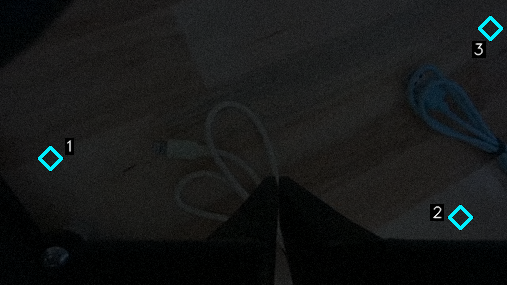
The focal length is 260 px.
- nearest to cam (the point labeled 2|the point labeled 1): the point labeled 1
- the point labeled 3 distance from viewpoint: 17.8 centimeters
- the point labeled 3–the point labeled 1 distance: 28.4 centimeters
